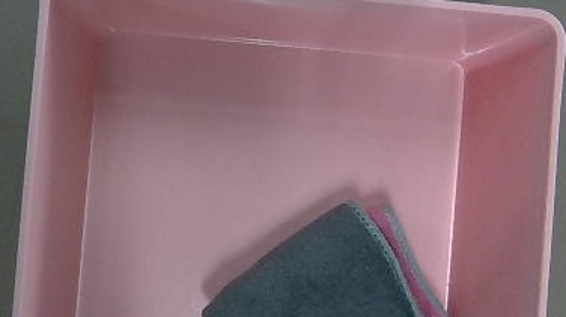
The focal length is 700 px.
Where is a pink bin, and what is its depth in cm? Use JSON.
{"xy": [211, 113], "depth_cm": 41.9}
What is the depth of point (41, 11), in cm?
31.7
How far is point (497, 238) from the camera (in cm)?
37.5
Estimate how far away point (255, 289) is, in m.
0.390
